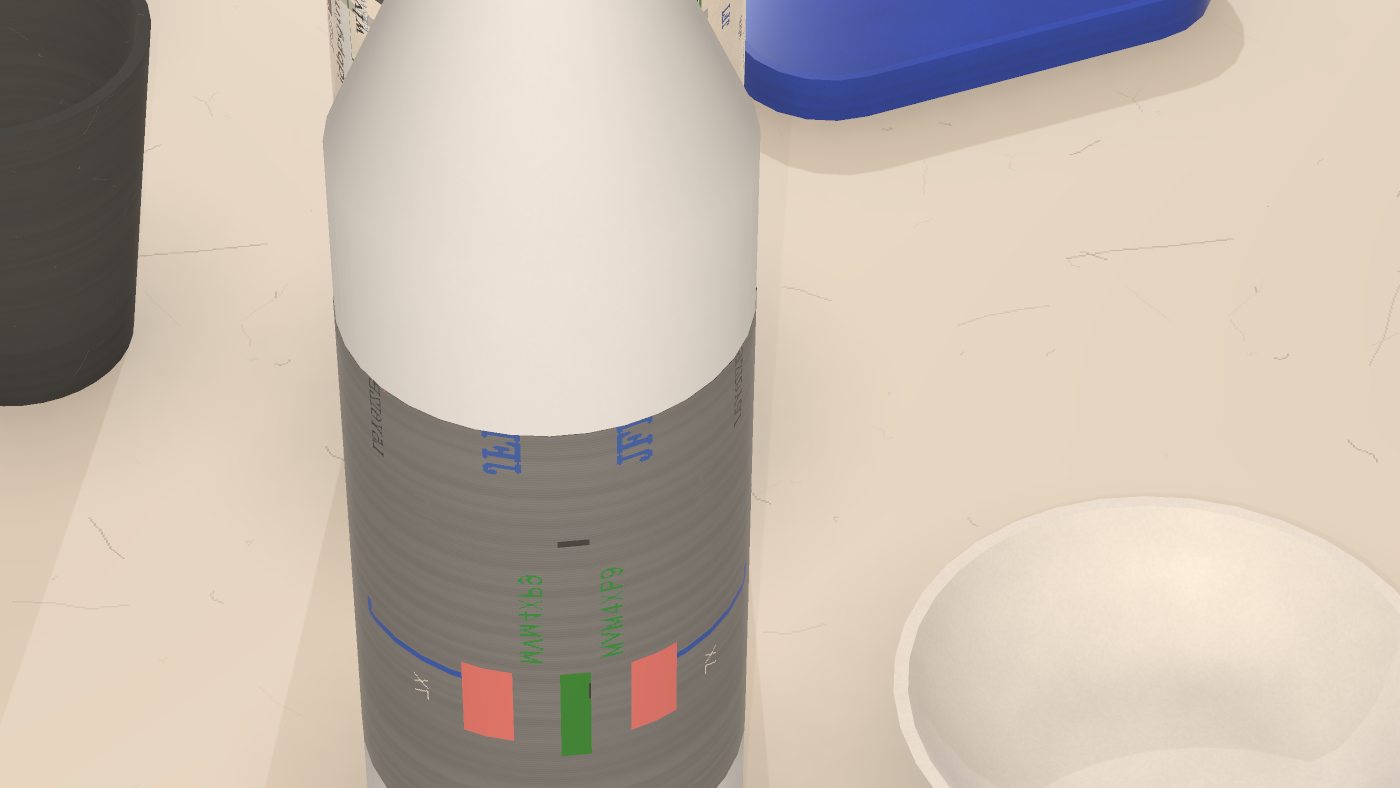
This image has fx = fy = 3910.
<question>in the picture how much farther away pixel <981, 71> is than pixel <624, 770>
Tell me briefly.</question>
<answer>Estimated 10.0 inches.</answer>
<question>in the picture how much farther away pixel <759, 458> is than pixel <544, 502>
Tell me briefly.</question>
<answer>Estimated 8.1 inches.</answer>
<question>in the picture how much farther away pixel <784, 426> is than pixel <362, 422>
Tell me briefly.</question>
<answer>Estimated 7.9 inches.</answer>
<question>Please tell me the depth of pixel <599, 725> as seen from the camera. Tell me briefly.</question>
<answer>Approximately 28.6 inches.</answer>
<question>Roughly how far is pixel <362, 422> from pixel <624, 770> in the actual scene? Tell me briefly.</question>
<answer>Roughly 3.5 inches.</answer>
